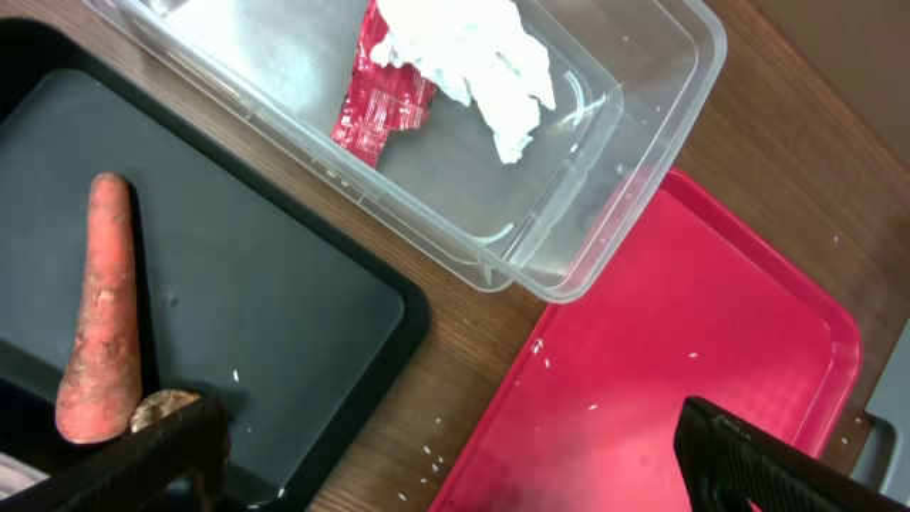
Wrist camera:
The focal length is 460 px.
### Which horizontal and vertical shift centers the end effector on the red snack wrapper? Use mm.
Approximately 41 millimeters left and 38 millimeters up.

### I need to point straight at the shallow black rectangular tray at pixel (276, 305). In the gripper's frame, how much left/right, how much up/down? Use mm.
To line the gripper up with the shallow black rectangular tray at pixel (276, 305) in its own frame, it should move 114 millimeters left and 84 millimeters down.

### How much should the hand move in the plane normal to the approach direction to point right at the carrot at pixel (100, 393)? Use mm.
To line the gripper up with the carrot at pixel (100, 393) in its own frame, it should move 186 millimeters left and 96 millimeters down.

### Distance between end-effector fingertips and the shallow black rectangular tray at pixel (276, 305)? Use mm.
The fingertips are 228 millimeters from the shallow black rectangular tray.

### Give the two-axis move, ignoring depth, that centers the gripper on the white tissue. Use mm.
That's 2 millimeters right and 69 millimeters up.

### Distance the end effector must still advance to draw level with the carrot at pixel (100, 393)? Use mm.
Still 112 millimeters.

